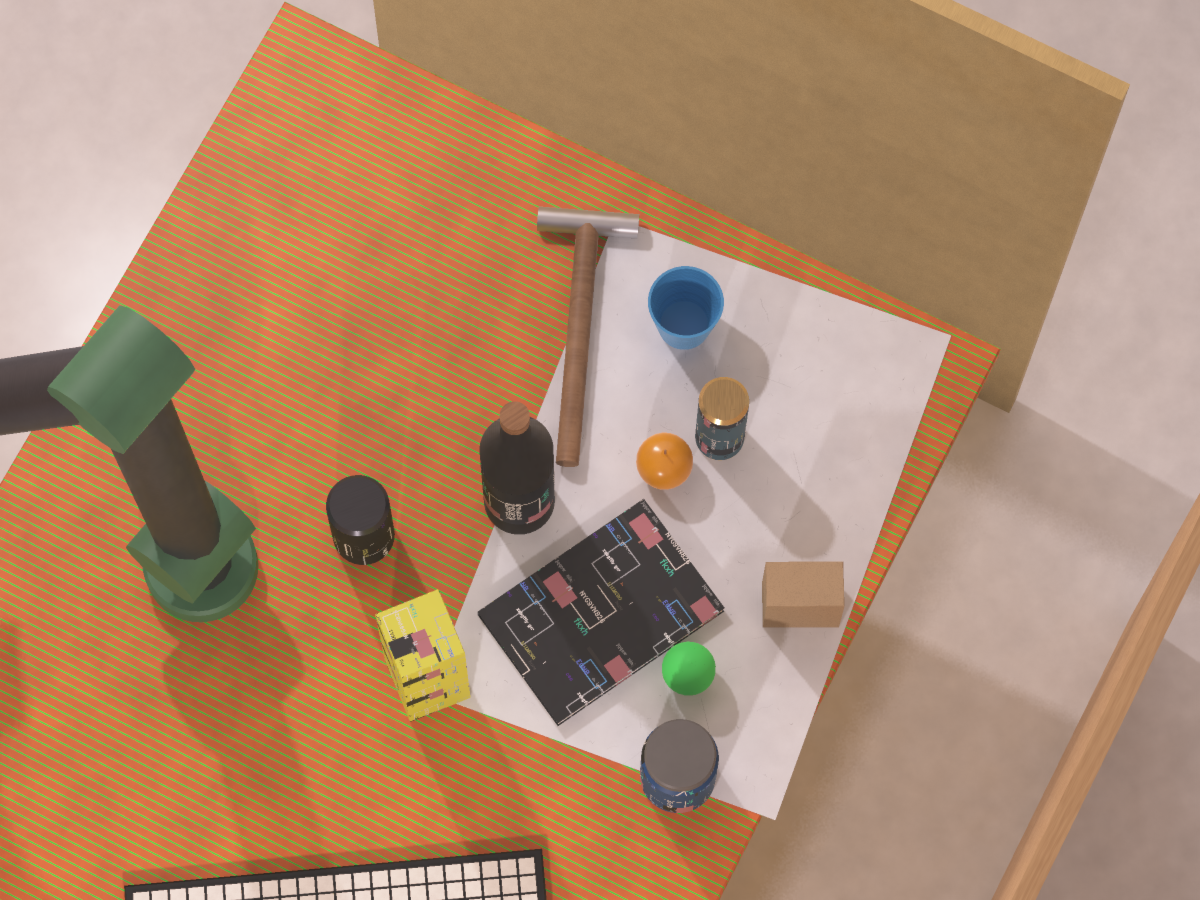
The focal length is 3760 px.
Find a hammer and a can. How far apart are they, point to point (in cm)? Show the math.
Hammer: at (580, 310), depth ≈ 405.7 cm
Can: at (721, 418), depth ≈ 390.8 cm
Gap in the image plane ≈ 18.9 cm
Depth gap = 405.7 - 390.8 = 14.9 cm
Total distance = sqrt(gap in the image plane^2 + depth gap^2) = sqrt(18.9^2 + 14.9^2) = 24.1 cm
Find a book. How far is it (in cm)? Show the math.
Location: (600, 612)
Edges: (517, 669), (684, 553)
Apparent span = sqrt((684 - 517)^2 + (669 - 553)^2) = 203 px
Real span ≈ 21.6 cm
Depth = focal length * real span / apparent span = 3760 * 21.6 / 203 = 400.1 cm
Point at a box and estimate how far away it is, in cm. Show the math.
Location: (802, 594)
Edges: (762, 595), (843, 594)
Apparent span = sqrt((843 - 762)^2 + (595 - 594)^2) = 81 px
Real span ≈ 8.4 cm
Depth = focal length * real span / apparent span = 3760 * 8.4 / 81 = 389.9 cm
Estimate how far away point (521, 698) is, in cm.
395.7
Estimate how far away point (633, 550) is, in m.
3.989
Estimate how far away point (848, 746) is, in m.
4.694
